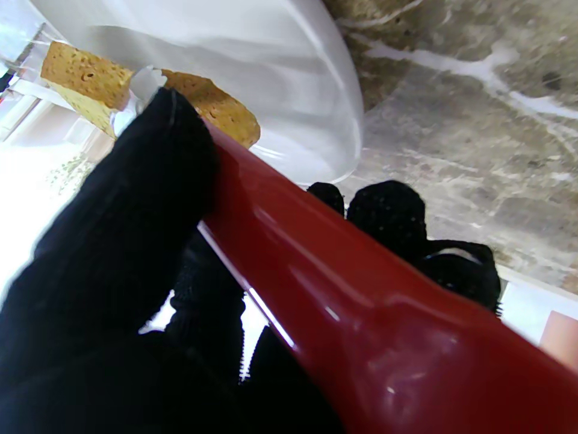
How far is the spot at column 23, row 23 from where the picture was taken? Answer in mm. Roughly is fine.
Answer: 381 mm from the camera.
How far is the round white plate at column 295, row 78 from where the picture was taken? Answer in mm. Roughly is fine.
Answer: 192 mm from the camera.
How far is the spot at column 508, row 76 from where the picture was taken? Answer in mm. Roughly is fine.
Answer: 152 mm from the camera.
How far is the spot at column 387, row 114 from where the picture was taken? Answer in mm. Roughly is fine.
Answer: 216 mm from the camera.
